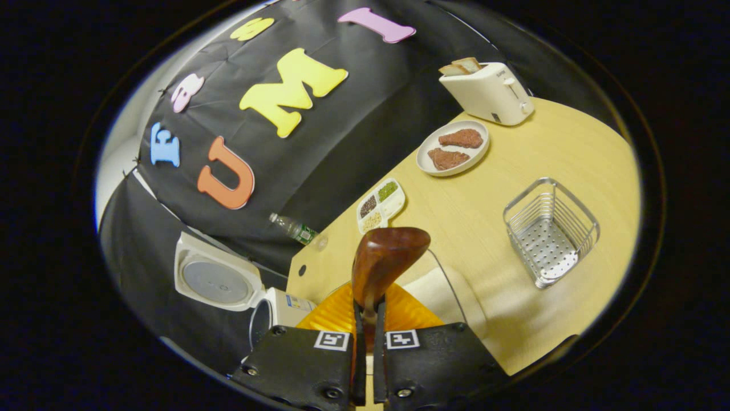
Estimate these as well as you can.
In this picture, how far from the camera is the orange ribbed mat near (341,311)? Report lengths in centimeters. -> Maybe 9.3 cm.
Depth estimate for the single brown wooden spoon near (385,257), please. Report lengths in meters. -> It's roughly 0.075 m from the lens.
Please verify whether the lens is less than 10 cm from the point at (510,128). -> no
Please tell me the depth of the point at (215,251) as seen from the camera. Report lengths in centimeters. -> 28.3 cm from the camera.
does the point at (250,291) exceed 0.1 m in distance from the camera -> yes
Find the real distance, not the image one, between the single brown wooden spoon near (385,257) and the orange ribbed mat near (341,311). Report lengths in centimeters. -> Best guess: 5.5 cm.
